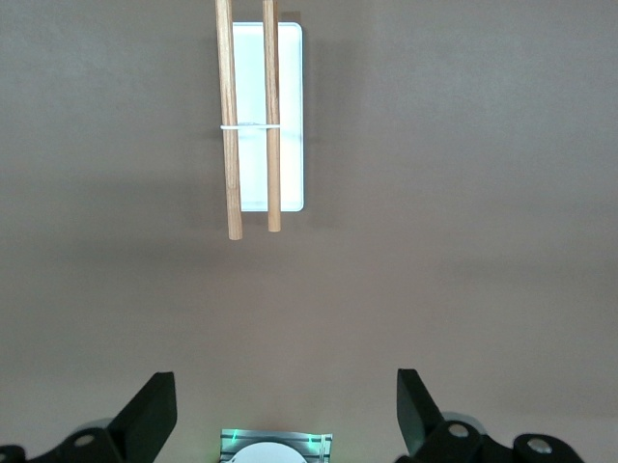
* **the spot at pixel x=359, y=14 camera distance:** 18.2 inches
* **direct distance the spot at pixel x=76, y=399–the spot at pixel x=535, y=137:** 32.2 inches
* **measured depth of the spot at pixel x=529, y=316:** 23.0 inches
